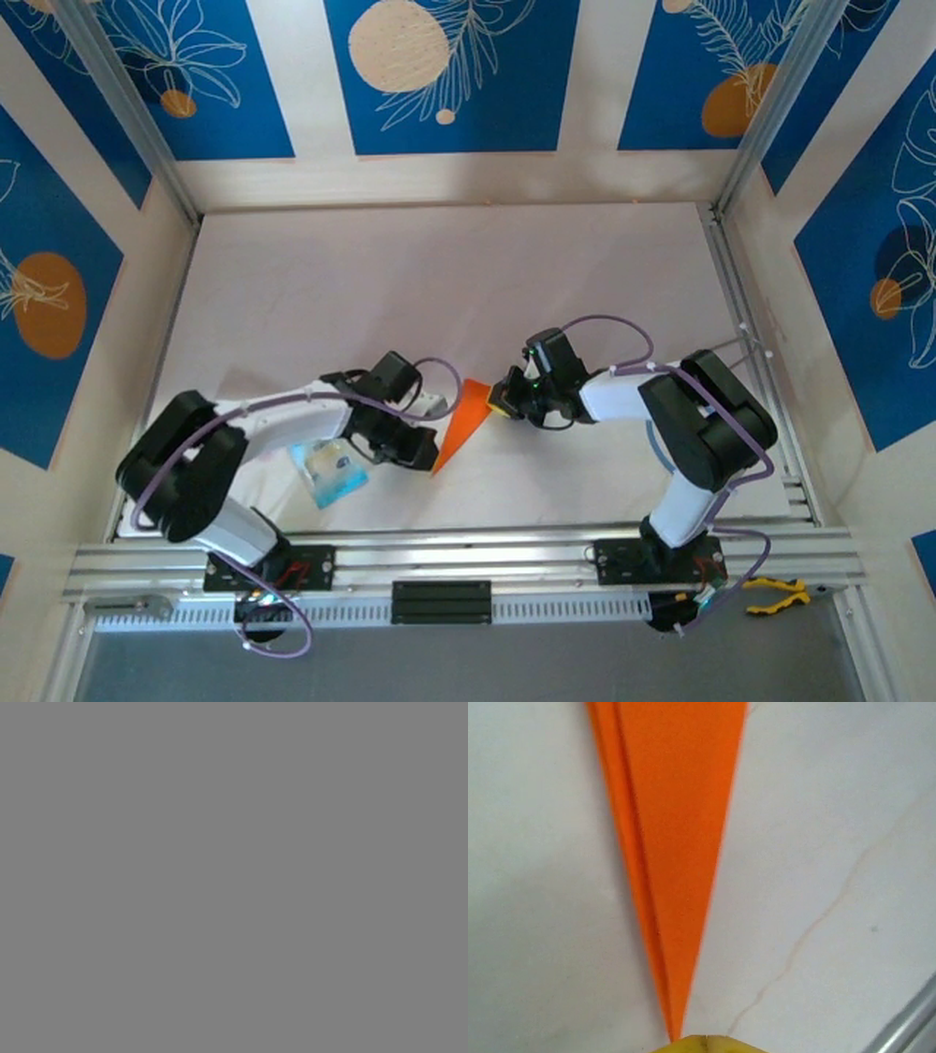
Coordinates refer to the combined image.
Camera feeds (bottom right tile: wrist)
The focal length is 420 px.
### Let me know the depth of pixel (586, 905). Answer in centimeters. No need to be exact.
9 cm

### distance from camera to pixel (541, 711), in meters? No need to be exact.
0.08 m

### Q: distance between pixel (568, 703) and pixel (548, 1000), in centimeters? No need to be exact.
6 cm

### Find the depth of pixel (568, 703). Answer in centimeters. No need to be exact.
8 cm

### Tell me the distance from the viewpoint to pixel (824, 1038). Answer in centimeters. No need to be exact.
16 cm

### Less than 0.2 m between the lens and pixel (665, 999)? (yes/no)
yes

